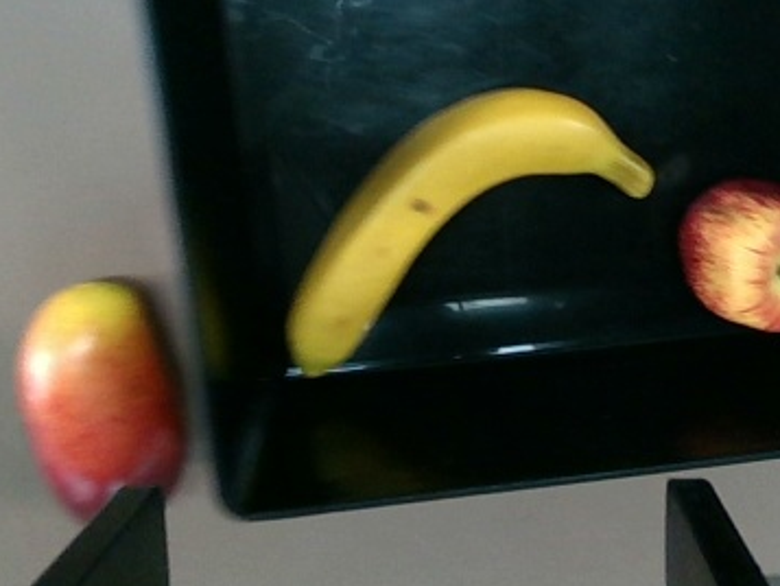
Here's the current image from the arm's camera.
left or right of the gripper, the banana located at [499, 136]?
Answer: Right
How deep is the banana relative to the fingertips, in the gripper's pointing direction (centimetres)? Round it.
Answer: 22 centimetres
How much should the hand move up or down, in its own frame, to line up with the banana (centimetres)? Round it.
Answer: 6 centimetres up
